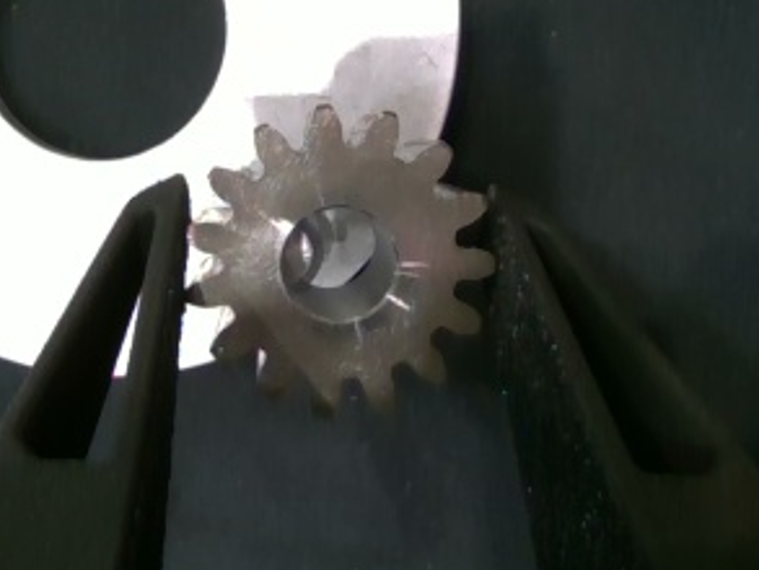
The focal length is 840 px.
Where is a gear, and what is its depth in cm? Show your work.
Location: (340, 268)
Edge pixels: (212, 262), (478, 250)
Span in pixels = sqrt((478 - 212)^2 + (262 - 250)^2) = 266 px
Real span ≈ 3.6 cm
Distance from the camera = focal length * real span / span in pixels = 840 * 3.6 / 266 = 11.4 cm
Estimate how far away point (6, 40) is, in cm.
16.6
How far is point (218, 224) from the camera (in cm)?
11.4
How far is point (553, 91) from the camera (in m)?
0.162
